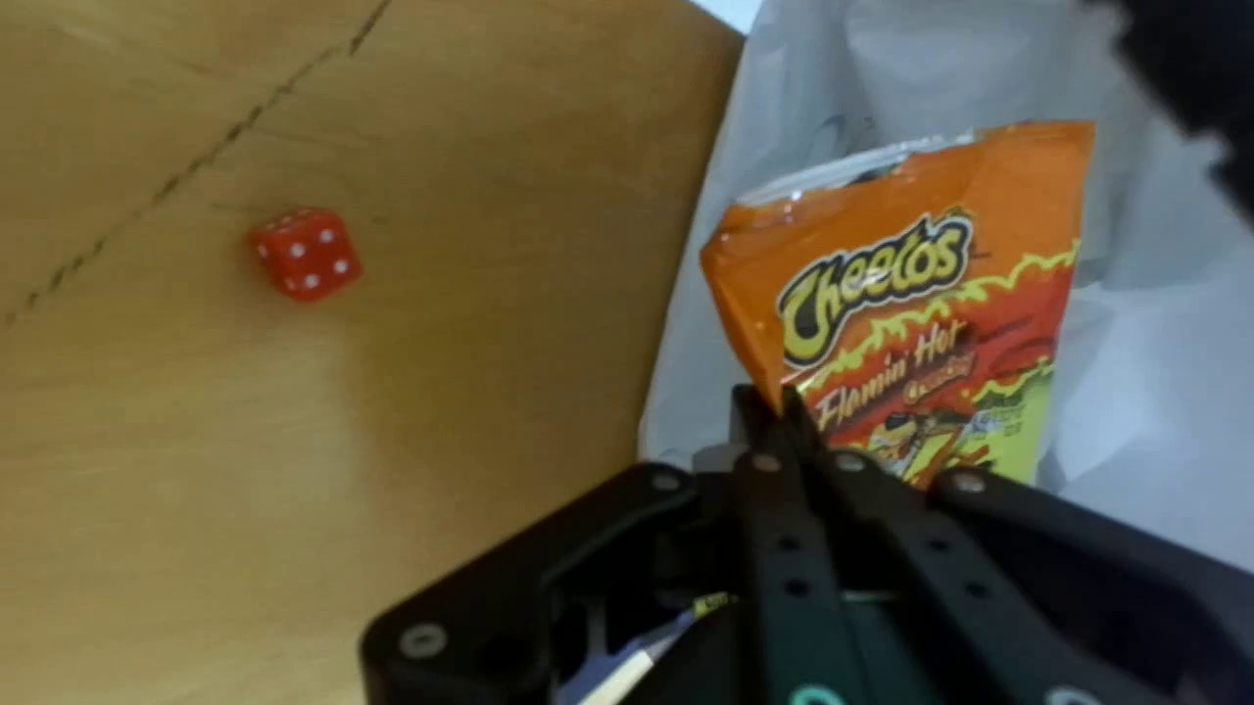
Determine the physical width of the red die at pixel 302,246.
1.8 cm
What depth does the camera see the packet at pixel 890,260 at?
15.0 cm
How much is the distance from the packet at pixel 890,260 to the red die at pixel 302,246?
12.5 cm
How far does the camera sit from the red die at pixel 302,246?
15.5 cm
